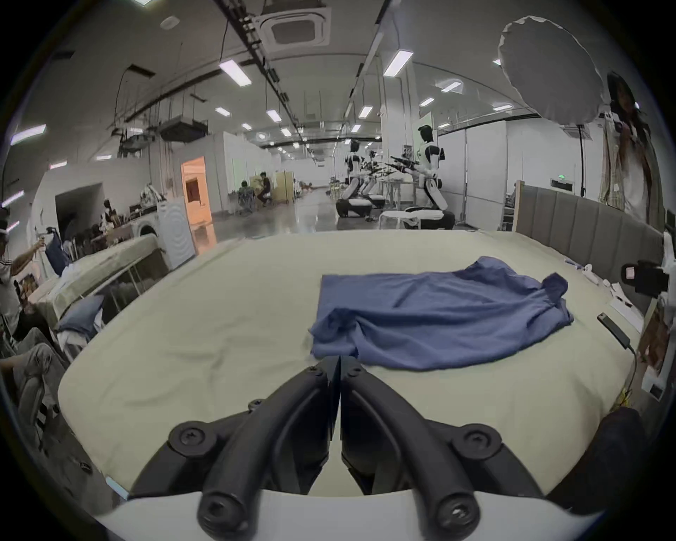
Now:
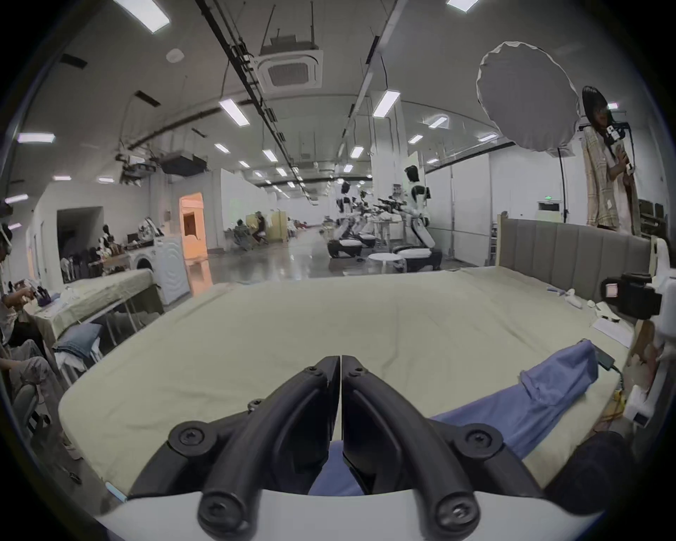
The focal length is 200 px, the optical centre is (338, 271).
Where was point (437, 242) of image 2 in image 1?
[449, 205]
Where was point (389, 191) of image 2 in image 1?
[399, 152]
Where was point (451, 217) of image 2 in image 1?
[464, 182]
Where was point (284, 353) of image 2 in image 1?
[304, 306]
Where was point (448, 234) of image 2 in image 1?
[461, 199]
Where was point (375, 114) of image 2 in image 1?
[385, 74]
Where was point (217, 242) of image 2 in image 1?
[222, 205]
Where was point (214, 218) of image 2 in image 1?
[218, 182]
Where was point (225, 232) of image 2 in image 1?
[229, 195]
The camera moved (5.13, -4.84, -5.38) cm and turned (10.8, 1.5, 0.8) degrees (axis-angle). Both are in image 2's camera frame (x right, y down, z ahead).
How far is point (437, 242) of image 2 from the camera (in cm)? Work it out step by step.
Match in image 1: (449, 205)
Lens distortion: too large to triangulate
Depth by eye: about 391.9 cm
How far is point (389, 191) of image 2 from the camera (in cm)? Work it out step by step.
Match in image 1: (399, 152)
Lens distortion: too large to triangulate
Depth by eye: about 588.4 cm
